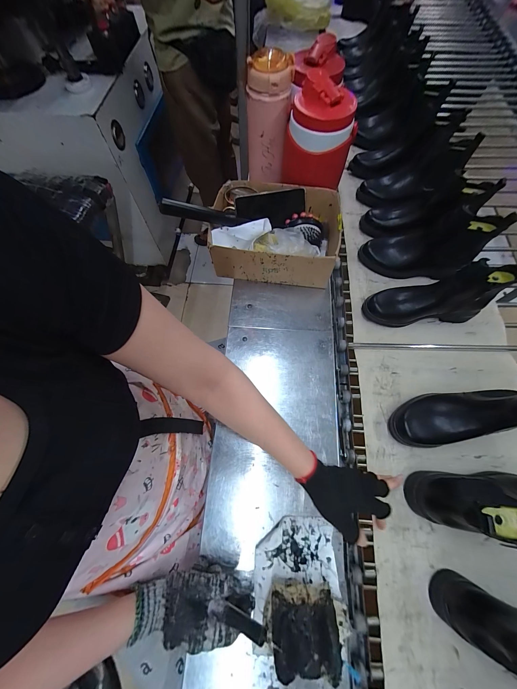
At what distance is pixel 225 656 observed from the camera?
0.36 m

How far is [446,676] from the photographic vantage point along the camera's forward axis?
36.5 centimetres

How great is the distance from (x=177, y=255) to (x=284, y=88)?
1.20 meters

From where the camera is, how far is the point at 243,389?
32.9 centimetres

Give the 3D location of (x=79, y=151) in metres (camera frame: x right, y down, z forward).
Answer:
(-0.636, -0.685, 0.899)

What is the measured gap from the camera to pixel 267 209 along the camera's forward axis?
1.964 ft

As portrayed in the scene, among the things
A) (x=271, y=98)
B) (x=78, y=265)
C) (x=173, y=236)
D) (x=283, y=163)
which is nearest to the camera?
(x=78, y=265)

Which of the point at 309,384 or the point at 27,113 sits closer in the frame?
the point at 309,384

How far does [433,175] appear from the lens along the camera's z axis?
63.7cm

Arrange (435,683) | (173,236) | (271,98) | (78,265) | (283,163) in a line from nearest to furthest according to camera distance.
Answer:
(78,265) < (435,683) < (271,98) < (283,163) < (173,236)

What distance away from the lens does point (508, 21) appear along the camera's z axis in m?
1.18

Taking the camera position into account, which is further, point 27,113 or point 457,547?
point 27,113

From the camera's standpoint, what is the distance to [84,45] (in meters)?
0.96

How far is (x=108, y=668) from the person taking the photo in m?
0.84

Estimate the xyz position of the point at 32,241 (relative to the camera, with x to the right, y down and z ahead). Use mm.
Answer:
(-154, -71, 173)

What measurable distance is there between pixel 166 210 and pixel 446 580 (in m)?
0.80

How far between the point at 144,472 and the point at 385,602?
16.87 inches

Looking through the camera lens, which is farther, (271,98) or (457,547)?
(271,98)

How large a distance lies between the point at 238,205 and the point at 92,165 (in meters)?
0.74

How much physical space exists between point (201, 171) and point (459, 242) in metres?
1.14

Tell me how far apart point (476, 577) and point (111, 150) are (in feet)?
4.79

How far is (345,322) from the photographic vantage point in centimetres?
58.7

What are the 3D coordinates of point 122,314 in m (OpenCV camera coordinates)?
(-0.116, -0.026, 0.215)
